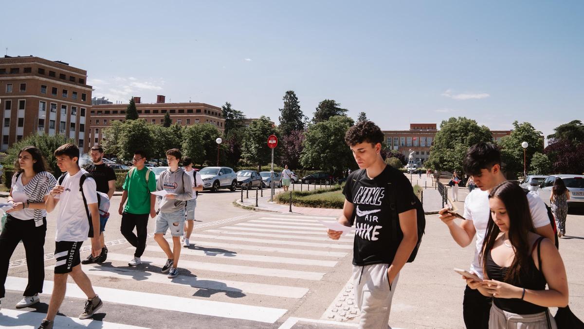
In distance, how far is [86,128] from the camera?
3127 inches

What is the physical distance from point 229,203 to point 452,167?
36528 millimetres

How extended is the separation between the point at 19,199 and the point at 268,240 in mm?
5744

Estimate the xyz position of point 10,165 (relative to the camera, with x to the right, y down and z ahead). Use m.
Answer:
(-19.52, 0.07, 27.72)

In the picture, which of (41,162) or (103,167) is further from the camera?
(103,167)

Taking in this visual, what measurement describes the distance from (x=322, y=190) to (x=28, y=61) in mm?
67790

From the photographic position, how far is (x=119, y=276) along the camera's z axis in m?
6.10

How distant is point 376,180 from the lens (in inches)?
118

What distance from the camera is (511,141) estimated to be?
54656mm

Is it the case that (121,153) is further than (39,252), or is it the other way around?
(121,153)

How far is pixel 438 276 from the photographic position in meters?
6.32

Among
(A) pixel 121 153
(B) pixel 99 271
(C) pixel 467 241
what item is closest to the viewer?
(C) pixel 467 241

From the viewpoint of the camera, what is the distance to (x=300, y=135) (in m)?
59.2

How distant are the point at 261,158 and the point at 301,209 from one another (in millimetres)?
35717

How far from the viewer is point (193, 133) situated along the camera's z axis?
187ft

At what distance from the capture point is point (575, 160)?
1757 inches

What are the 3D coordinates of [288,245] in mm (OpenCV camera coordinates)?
(-70, 1787, 8828)

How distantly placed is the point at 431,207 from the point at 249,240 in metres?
11.0

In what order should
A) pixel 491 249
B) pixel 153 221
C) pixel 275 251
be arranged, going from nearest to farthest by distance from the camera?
pixel 491 249 → pixel 275 251 → pixel 153 221

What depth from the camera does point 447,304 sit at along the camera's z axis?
4977 mm

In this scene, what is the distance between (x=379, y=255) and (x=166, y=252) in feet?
14.0

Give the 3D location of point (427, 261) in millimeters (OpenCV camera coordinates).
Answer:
(2540, 1806, 7480)
